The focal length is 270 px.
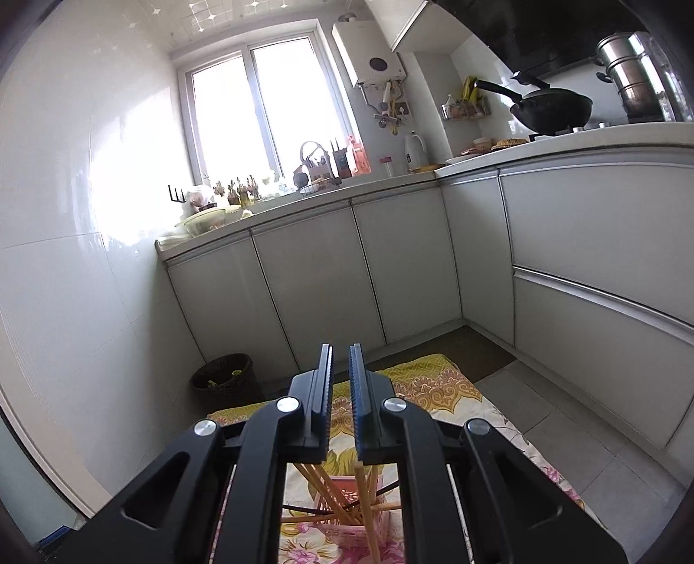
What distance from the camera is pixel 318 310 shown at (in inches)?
41.93

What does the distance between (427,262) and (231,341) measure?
0.892 m

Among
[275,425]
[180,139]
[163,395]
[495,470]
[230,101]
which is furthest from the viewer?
[230,101]

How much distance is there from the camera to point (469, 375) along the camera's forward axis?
3.009 feet

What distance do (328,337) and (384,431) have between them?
104.3 centimetres

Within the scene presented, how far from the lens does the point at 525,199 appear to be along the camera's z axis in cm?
59.9

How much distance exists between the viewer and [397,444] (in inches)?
2.65

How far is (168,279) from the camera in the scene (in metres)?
0.927

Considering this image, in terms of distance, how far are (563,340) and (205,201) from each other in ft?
5.855

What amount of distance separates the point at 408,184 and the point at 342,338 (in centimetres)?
69.4

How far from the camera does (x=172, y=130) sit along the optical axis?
1.168m

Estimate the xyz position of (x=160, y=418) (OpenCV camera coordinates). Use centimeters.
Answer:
(-54.7, 39.5, 59.6)

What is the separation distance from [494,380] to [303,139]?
165.1 centimetres

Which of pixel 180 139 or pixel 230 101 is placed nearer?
pixel 180 139

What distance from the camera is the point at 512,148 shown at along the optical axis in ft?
1.776

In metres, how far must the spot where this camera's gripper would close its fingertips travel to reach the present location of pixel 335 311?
0.953

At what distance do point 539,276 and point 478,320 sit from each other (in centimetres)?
46.7

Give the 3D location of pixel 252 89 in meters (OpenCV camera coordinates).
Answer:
(-0.606, -1.329, 1.366)

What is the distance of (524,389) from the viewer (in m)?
0.725

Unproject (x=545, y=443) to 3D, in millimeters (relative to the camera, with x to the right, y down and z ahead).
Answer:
(573, 441, 492)

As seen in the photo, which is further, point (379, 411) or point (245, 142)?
point (245, 142)

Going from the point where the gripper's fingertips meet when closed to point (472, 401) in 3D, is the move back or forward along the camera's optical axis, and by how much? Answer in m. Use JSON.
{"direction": "forward", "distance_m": 0.297}

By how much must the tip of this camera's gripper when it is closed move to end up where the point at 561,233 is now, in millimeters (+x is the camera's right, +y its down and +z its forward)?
(559, -173, 376)

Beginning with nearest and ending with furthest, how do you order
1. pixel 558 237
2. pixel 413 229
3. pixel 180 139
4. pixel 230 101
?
pixel 558 237
pixel 413 229
pixel 180 139
pixel 230 101

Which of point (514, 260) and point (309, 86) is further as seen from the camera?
point (309, 86)

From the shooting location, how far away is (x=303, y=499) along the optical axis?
0.318 m

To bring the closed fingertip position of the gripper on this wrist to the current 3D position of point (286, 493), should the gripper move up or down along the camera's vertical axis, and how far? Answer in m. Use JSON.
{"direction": "down", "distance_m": 0.299}
